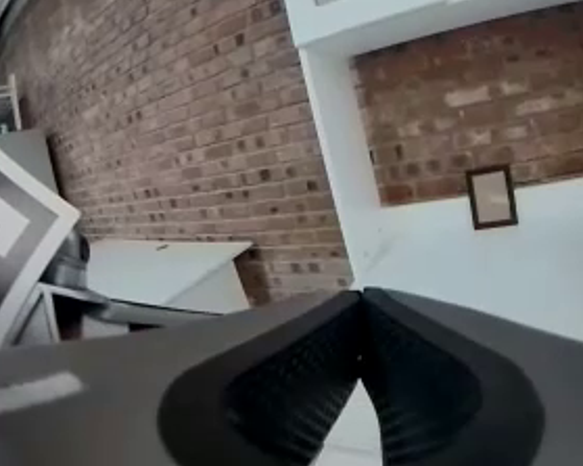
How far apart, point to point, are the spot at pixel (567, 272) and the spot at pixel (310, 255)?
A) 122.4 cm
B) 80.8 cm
B) 80.8 cm
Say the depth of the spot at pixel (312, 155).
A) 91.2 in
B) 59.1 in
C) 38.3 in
C) 38.3 in
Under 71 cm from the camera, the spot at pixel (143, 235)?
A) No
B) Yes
A) No
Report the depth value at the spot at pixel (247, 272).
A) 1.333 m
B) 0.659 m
A) 1.333 m
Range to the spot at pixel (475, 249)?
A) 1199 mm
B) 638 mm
B) 638 mm
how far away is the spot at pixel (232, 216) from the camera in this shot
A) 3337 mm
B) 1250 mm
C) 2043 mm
B) 1250 mm
